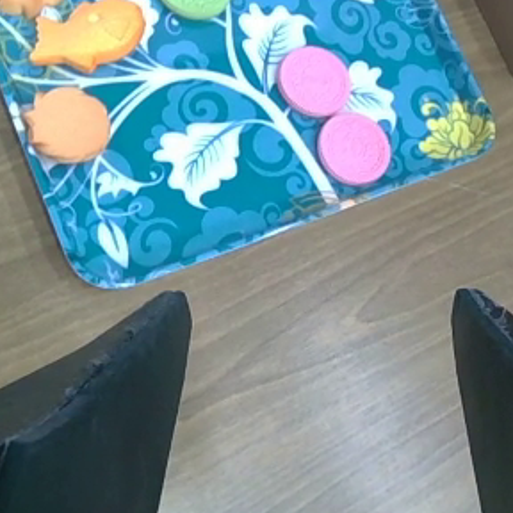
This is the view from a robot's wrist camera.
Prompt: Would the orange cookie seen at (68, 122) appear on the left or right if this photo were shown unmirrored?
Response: left

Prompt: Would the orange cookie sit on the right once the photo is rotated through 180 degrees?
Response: yes

